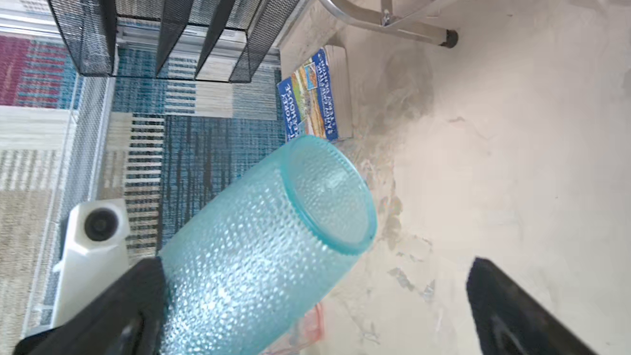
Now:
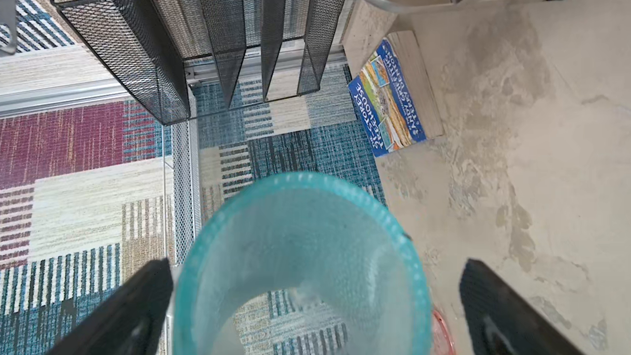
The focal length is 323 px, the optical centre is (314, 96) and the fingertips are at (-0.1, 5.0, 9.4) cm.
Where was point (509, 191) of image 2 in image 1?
[391, 185]
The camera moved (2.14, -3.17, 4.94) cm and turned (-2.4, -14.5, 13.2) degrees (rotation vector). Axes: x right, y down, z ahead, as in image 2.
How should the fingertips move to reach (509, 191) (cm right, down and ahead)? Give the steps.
Match in image 1: (391, 185)
Lens distortion: small
Without the rotation = (391, 185) rotated by (2.4, 14.5, -13.2) degrees = (503, 148)
Parallax in y = 148 - 191 = -43 px
Pixels from centre = 148 - 96 = 52 px
Depth = (focal length * move down - pixels from centre * move ahead) / parallax = (323 * (-3.17) - 52 * 4.94) / (-43) = (-1023.91 - 256.88) / (-43) = -1280.79 / (-43) = 29.8 cm
Right of the camera: about 18.0 cm
Down from the camera: about 8.2 cm
Offset = (right, down, depth) - fingertips = (18.0, 8.2, 29.8) - (-0.1, 5.0, 9.4) = (18.1, 3.2, 20.4) cm
Between the fingers? no
